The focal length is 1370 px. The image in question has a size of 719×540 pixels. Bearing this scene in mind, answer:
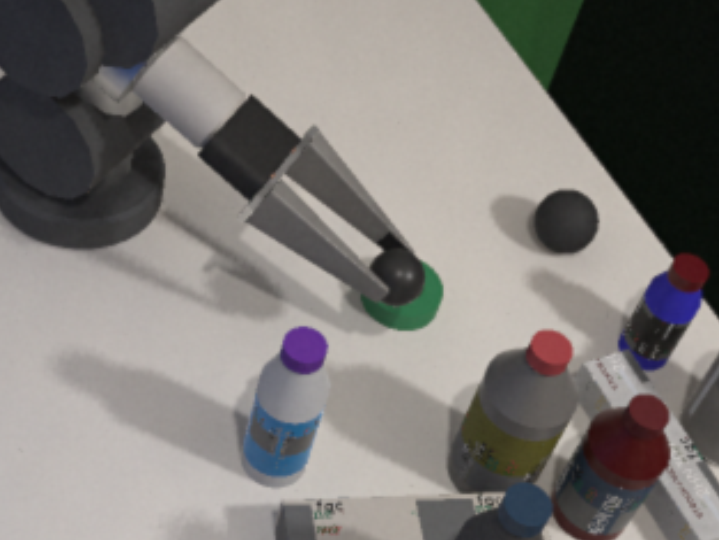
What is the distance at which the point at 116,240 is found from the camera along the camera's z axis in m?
1.099

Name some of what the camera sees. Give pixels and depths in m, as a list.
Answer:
- bottle (612, 469): 0.943 m

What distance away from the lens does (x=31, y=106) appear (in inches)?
39.70

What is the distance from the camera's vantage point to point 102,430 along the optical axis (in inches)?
39.08

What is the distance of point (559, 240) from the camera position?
116.7 cm

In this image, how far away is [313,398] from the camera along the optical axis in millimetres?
917

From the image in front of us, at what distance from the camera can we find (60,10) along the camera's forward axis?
2.951ft

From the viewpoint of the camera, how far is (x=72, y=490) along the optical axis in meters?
0.956

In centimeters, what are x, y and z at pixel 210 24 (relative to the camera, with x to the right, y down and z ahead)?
(-14.0, -23.2, 130.7)

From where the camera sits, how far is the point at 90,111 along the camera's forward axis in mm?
1005

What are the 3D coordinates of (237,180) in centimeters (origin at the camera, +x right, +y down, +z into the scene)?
(-8.5, -6.2, 96.5)
